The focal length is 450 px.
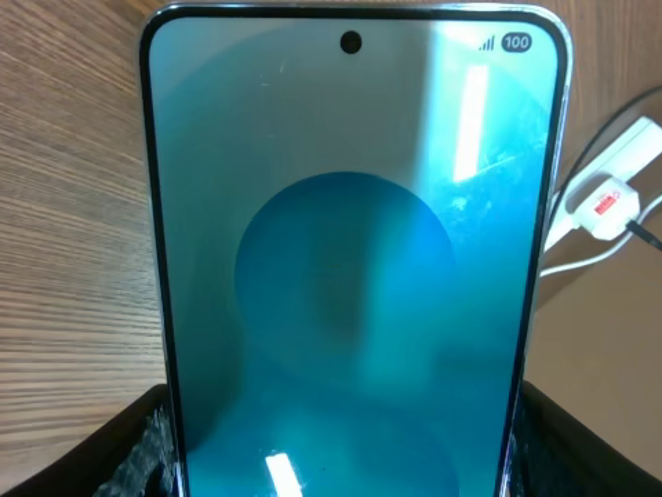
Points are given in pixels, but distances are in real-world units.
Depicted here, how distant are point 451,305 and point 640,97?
0.380m

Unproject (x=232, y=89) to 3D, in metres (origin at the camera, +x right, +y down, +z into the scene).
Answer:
(-0.016, -0.026, 0.074)

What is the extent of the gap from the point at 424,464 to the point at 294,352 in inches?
1.46

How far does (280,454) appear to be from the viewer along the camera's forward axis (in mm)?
94

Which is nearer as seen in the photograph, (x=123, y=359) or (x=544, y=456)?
(x=544, y=456)

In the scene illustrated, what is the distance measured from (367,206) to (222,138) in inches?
1.07

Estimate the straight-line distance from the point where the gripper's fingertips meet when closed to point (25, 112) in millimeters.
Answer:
128

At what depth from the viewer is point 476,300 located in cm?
8.1

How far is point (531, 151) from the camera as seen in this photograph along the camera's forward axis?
0.073 metres

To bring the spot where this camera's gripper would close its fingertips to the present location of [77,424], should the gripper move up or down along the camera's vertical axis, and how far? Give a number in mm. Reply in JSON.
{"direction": "down", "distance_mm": 79}

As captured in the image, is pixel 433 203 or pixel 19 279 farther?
pixel 19 279

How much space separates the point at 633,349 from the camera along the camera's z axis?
699 mm

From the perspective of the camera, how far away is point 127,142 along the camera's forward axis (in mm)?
162

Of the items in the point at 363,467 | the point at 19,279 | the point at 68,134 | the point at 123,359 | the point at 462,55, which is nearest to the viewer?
the point at 462,55

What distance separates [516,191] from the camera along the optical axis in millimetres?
75

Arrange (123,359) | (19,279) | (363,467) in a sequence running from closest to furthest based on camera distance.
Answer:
(363,467) → (19,279) → (123,359)

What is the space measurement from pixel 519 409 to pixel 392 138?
0.184 feet

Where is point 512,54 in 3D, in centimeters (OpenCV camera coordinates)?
(2.9, -3.0, 6.9)

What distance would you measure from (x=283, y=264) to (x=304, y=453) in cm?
4.2

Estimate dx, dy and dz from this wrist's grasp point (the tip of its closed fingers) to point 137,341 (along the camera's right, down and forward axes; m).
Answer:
(-0.110, 0.018, 0.158)

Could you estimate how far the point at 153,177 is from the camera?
0.259 feet

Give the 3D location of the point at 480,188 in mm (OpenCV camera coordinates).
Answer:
(25, -10, 75)

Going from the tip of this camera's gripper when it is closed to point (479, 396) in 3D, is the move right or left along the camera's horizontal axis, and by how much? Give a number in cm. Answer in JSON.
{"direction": "right", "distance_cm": 2.8}

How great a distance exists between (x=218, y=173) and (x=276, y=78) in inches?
0.74

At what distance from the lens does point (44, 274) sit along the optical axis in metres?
0.187

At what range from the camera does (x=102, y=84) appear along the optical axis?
0.470ft

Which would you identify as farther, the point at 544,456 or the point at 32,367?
the point at 32,367
